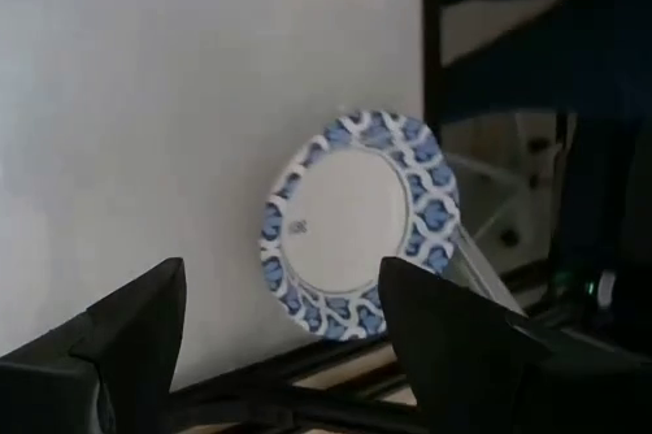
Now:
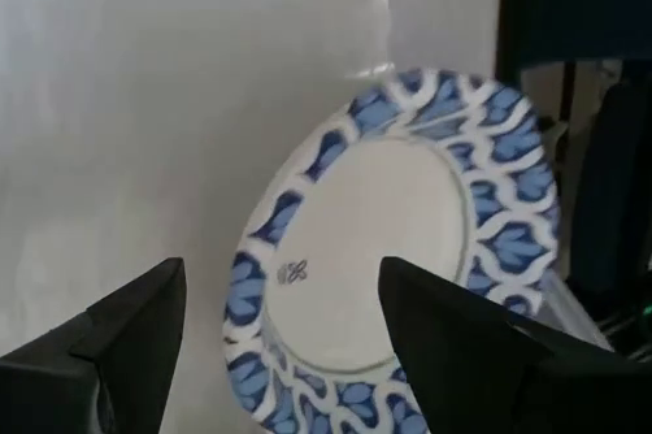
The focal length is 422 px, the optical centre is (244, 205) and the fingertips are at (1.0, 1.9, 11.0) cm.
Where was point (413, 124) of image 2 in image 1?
[363, 140]
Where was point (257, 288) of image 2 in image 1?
[279, 223]
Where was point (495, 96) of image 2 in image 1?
[406, 124]
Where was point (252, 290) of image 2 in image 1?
[276, 223]
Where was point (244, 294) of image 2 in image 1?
[272, 224]
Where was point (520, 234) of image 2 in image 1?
[437, 207]
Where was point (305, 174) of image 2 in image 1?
[301, 164]
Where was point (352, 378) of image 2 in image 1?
[335, 296]
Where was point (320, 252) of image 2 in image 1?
[316, 215]
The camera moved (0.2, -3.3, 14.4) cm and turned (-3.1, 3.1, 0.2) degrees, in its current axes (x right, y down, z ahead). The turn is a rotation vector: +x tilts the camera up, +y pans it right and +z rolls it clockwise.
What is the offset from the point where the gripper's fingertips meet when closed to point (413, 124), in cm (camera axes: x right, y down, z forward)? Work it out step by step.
Same point in image 1: (363, 140)
Lens distortion: small
Corrected for the turn = (363, 140) rotated by (3.1, -3.1, -0.2) degrees = (339, 117)
Parallax in x = 339 - 413 = -74 px
Pixels from centre = 339 - 244 = 95 px
Depth = (focal length * move right - pixels from centre * move ahead) / parallax = (422 * 0.2 - 95 * 14.4) / (-74) = (84.4 - 1368) / (-74) = -1283.6 / (-74) = 17.3 cm
Right of the camera = (x - centre x) * depth / focal length = (413 - 244) * 17.3 / 422 = 6.9 cm
Down from the camera = (y - centre y) * depth / focal length = (124 - 205) * 17.3 / 422 = -3.3 cm
Offset = (right, down, depth) - fingertips = (6.9, -3.3, 17.3) - (1.0, 1.9, 11.0) = (5.9, -5.2, 6.3) cm
Between the fingers? no
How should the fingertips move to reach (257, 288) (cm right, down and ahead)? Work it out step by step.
Same point in image 1: (279, 223)
Lens distortion: small
Corrected for the turn = (279, 223) rotated by (3.1, -3.1, -0.2) degrees = (256, 200)
Parallax in y = 200 - 288 = -88 px
Pixels from centre = 200 - 205 = -5 px
Depth = (focal length * move down - pixels from centre * move ahead) / parallax = (422 * (-3.3) - (-5) * 14.4) / (-88) = (-1392.6 - (-72)) / (-88) = -1320.6 / (-88) = 15.0 cm
Right of the camera = (x - centre x) * depth / focal length = (257 - 244) * 15.0 / 422 = 0.5 cm
Down from the camera = (y - centre y) * depth / focal length = (288 - 205) * 15.0 / 422 = 3.0 cm
Offset = (right, down, depth) - fingertips = (0.5, 3.0, 15.0) - (1.0, 1.9, 11.0) = (-0.5, 1.1, 4.0) cm
Between the fingers? no
